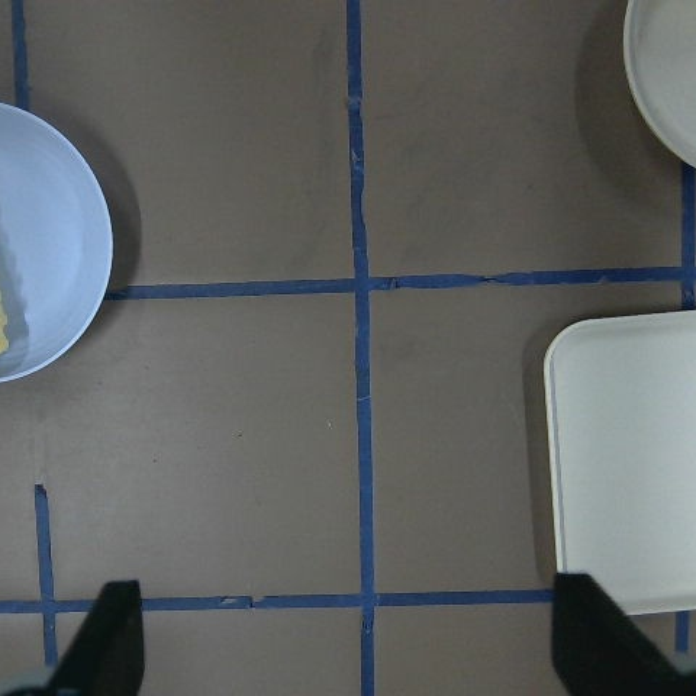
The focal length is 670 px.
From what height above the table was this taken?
49.7 cm
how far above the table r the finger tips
34.1 cm
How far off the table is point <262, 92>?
0.0 cm
